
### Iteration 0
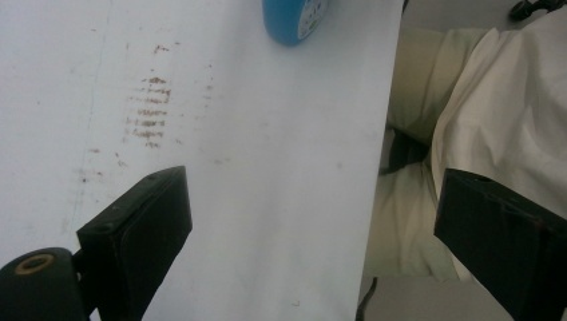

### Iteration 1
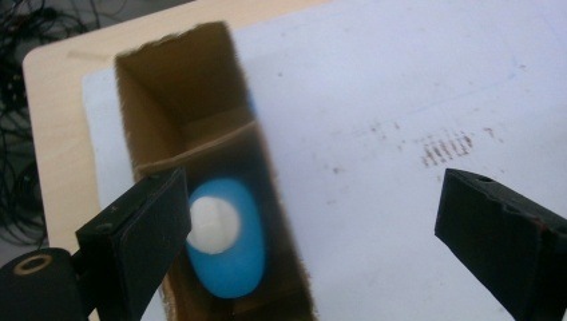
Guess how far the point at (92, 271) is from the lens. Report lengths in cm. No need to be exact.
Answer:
6 cm.
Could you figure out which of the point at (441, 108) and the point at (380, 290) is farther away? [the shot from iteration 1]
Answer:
The point at (441, 108).
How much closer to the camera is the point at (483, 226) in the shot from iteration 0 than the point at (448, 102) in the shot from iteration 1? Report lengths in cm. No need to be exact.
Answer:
32 cm.
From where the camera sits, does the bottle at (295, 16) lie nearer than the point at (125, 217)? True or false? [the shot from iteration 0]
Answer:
False.
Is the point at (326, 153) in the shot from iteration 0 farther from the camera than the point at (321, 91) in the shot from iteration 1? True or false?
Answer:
False.
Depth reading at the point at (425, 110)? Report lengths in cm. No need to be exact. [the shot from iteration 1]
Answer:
39 cm.
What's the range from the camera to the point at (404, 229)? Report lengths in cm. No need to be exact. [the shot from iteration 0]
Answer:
38 cm.
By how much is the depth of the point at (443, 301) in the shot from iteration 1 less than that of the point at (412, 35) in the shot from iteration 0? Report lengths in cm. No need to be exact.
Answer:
10 cm.
